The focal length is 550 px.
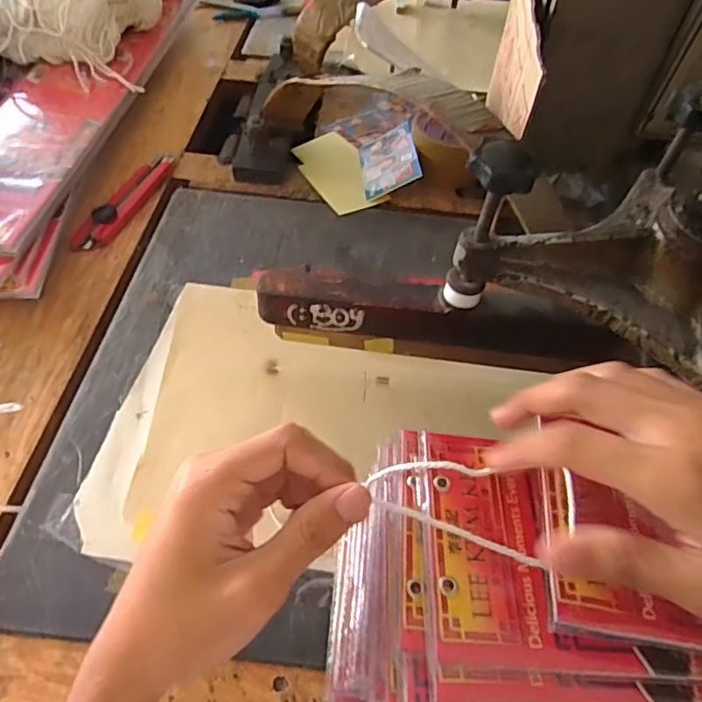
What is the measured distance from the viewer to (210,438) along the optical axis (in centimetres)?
37.2

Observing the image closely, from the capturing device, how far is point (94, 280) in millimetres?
466

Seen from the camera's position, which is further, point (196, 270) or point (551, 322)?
point (196, 270)

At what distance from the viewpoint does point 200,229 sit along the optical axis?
19.76 inches

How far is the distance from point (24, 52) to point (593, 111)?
0.571m

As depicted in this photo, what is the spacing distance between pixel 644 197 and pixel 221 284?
320mm

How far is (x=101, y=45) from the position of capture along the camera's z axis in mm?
577

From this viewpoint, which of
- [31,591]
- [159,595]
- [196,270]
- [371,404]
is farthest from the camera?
[196,270]

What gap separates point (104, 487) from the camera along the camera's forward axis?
350 millimetres

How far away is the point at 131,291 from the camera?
1.497ft

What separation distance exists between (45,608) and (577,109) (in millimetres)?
575

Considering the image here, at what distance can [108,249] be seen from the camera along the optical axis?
0.490 meters

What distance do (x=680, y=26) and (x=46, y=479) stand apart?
0.577m

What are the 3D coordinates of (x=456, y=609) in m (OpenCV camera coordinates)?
(0.045, 0.110, 0.236)

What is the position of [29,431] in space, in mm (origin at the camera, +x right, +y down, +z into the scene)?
(-219, 54, 376)

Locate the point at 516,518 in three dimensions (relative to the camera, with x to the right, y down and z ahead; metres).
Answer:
(0.079, 0.080, 0.265)

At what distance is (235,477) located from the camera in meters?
0.223

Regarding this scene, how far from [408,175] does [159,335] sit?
277mm

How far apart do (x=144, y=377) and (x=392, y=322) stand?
0.614 feet

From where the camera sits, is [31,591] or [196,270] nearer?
[31,591]

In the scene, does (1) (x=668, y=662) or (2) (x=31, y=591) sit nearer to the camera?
(1) (x=668, y=662)

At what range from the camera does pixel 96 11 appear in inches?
22.24

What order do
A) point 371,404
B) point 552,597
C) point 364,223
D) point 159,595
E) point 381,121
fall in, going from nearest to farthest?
point 159,595 → point 552,597 → point 371,404 → point 364,223 → point 381,121
